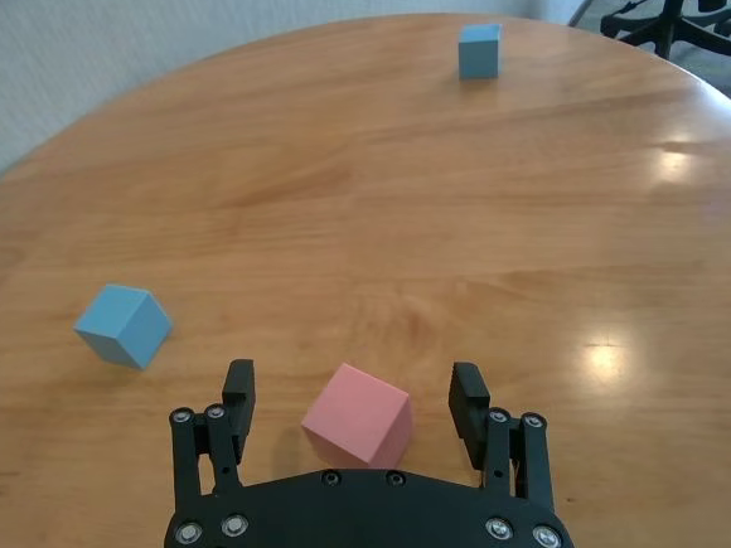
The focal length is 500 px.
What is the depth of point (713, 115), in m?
0.30
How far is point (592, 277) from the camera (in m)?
0.24
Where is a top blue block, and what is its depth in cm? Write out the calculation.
Pixel: (471, 34)
Edge pixels: (460, 33), (499, 33)
Size in pixels = 499 - 460 = 39 px
True size: about 2.9 cm
Depth = focal length * true size / size in pixels = 500 * 2.9 / 39 = 37.2 cm
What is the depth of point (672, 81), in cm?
33.2
